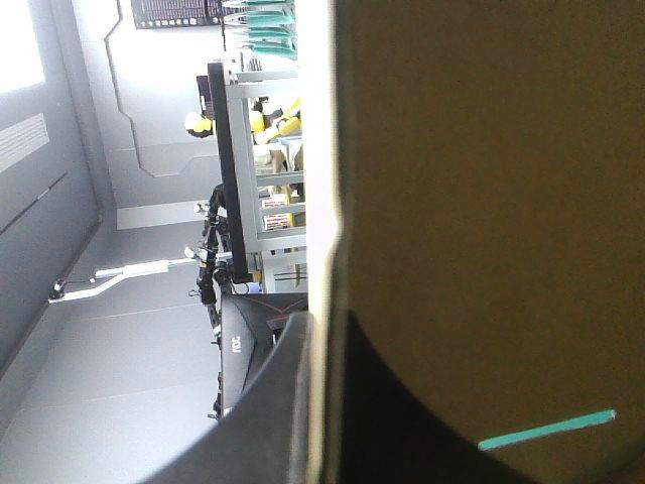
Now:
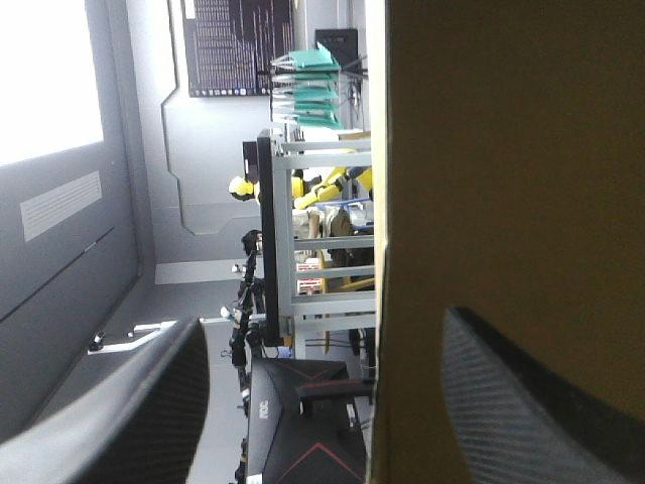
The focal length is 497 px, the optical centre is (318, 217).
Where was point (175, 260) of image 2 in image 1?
[136, 204]
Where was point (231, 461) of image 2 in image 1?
[209, 394]
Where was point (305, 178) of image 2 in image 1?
[265, 112]
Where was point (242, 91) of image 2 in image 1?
[192, 20]
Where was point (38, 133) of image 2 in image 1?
out of view
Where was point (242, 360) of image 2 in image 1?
[211, 298]
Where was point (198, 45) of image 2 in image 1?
out of view
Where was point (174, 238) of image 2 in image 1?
[133, 181]
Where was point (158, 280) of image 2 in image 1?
[120, 225]
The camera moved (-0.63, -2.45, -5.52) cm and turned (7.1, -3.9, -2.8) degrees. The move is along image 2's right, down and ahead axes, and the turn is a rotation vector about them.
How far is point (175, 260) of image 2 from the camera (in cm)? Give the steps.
Same point in image 1: (136, 204)
Lens distortion: small
Corrected for the turn = (136, 204) rotated by (-7.1, 3.9, 2.8) degrees = (172, 257)
Disparity in x = 172 − 175 = -3 px, too small to triangulate
Depth by eye ≈ 535.9 cm
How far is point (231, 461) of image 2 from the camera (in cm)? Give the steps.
Same point in image 1: (209, 394)
Lens distortion: small
Corrected for the turn = (209, 394) rotated by (-7.1, 3.9, 2.8) degrees = (229, 459)
Disparity in x = 229 − 231 = -2 px, too small to triangulate
Depth by eye ≈ 312.5 cm
